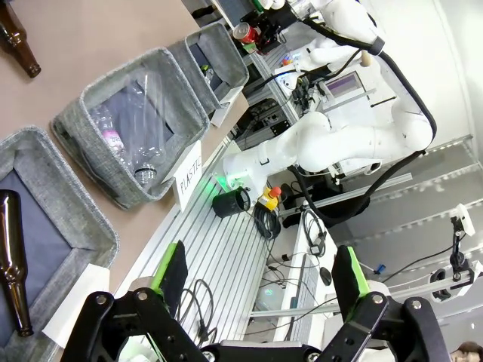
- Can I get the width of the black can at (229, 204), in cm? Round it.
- About 8 cm
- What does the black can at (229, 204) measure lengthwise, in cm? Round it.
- About 12 cm
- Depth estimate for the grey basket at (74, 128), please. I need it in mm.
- About 366 mm
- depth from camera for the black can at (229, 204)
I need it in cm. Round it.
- About 90 cm
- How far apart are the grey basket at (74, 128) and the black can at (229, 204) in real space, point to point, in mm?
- About 595 mm
